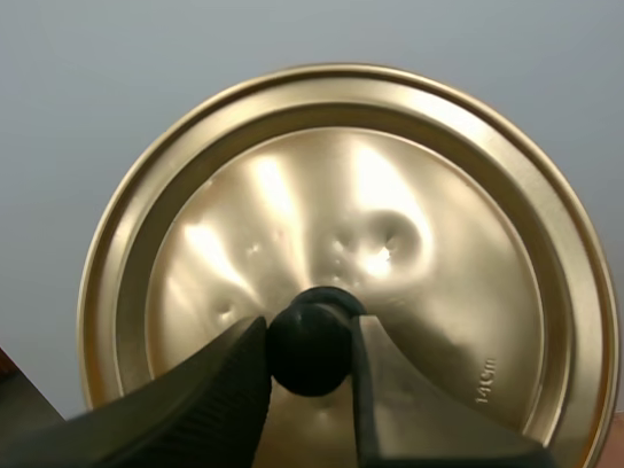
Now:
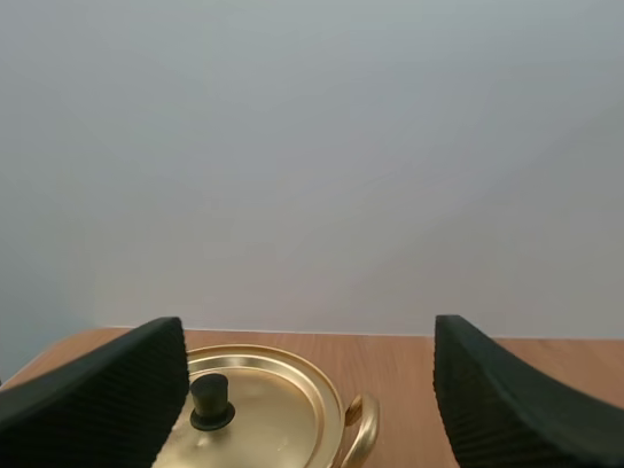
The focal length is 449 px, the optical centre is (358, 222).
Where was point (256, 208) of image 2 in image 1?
hidden
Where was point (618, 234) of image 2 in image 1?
out of view
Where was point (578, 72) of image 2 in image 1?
[620, 210]
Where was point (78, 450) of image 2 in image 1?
on the gripper
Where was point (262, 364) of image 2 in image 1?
out of view
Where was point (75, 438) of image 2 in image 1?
on the gripper
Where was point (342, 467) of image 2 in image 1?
out of view
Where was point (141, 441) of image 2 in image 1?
on the gripper
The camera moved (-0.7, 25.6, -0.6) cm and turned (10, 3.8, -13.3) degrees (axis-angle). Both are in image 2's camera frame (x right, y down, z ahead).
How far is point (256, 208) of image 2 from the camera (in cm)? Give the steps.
In image 1: hidden, so can't triangulate
Depth by eye: about 47.6 cm
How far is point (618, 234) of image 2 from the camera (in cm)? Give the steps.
In image 1: out of view, so can't triangulate
Depth by eye: about 47.1 cm
